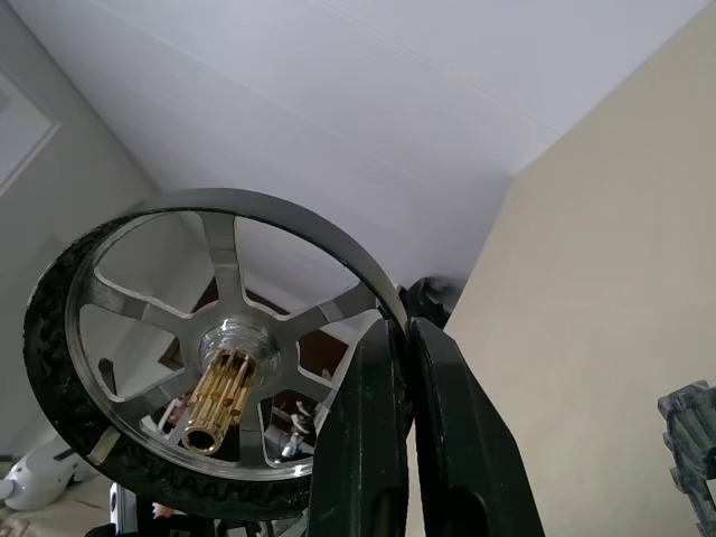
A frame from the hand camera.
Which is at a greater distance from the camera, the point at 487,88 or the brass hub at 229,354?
point at 487,88
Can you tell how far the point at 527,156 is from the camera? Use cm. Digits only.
78.2
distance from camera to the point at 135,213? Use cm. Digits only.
8.4
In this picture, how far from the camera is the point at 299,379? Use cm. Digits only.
11.2
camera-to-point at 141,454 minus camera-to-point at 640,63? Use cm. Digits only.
-43.9
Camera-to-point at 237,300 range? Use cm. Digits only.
10.4
